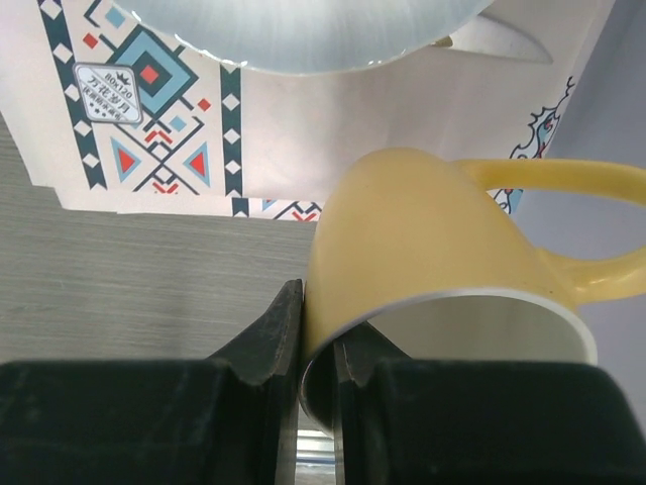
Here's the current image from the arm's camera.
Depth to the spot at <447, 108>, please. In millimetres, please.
206
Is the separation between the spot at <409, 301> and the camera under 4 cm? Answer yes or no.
No.
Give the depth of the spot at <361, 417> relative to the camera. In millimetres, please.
50
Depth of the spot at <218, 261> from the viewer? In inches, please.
10.5
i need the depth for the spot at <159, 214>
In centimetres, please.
24.3
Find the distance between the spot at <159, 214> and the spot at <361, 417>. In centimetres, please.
22.3
